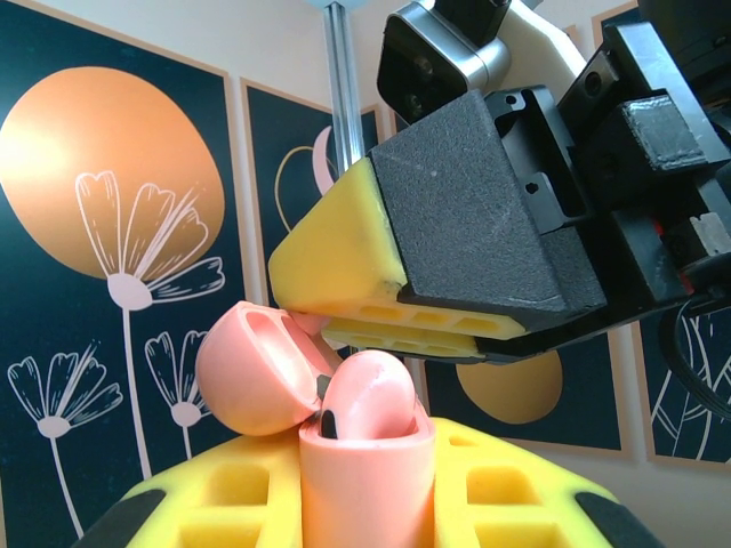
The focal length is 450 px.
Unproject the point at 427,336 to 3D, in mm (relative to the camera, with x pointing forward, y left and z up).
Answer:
(137, -20, -18)

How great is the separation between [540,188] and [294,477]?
3.37 inches

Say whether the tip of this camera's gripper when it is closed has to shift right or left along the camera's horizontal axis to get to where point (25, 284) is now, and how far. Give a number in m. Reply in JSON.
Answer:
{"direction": "left", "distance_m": 0.344}

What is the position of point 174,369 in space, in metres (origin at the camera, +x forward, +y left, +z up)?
(0.570, 0.240, -0.118)

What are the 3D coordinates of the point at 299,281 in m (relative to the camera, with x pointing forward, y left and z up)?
(0.113, 0.016, -0.001)

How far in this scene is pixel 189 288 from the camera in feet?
1.97

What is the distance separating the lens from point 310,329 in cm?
11.8

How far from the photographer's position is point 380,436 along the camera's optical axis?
72 millimetres

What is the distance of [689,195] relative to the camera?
3.90 inches

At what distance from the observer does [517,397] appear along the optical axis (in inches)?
28.68

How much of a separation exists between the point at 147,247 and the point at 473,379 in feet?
1.80

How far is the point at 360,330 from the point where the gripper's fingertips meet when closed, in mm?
43

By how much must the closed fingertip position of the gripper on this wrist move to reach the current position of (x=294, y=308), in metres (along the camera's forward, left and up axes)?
(0.022, 0.019, 0.026)

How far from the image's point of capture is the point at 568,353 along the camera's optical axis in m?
0.68

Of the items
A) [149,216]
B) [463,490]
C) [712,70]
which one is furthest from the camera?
[149,216]

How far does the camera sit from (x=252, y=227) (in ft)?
2.28

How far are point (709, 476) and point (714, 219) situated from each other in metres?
0.67

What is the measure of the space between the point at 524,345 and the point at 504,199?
0.184ft

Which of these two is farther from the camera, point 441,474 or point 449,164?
point 449,164

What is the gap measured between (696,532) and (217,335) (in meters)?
0.76

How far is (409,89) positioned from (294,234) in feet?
0.29

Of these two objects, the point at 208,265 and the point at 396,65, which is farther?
the point at 208,265

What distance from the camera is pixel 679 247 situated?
0.10 m

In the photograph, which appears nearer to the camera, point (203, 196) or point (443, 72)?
point (443, 72)

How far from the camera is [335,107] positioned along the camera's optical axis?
0.88m

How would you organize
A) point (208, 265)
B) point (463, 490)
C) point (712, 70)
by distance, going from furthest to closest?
point (208, 265) → point (712, 70) → point (463, 490)

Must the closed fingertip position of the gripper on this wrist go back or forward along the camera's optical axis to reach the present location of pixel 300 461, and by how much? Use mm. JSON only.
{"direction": "back", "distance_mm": 21}
